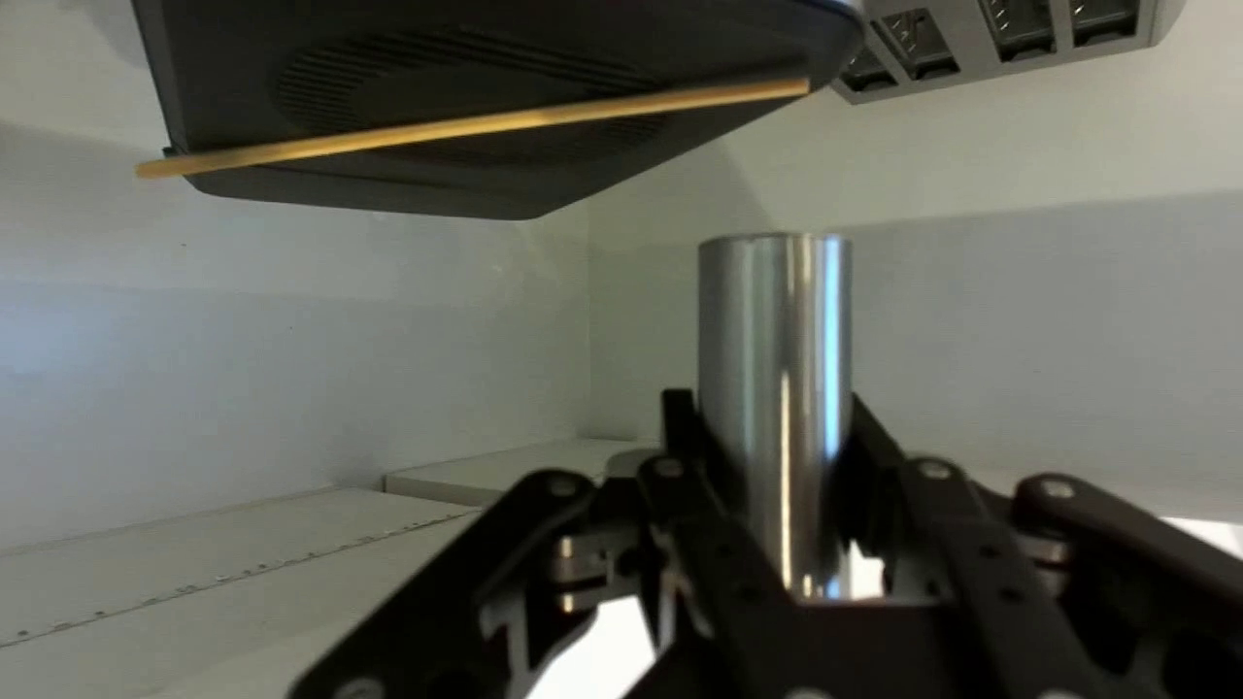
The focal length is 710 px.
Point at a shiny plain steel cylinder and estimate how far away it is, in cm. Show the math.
Pixel: (774, 320)
Edge pixels: (703, 418), (850, 414)
Apparent size = √((850 - 703)² + (418 - 414)²) = 147 px
Physical size ≈ 2.8 cm
Depth = focal length · physical size / apparent size = 710 · 2.8 / 147 = 13.5 cm
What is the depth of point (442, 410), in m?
0.672
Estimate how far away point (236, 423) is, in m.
0.513
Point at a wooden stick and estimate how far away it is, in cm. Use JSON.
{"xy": [466, 128], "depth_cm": 21.4}
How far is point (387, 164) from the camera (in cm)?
26.5
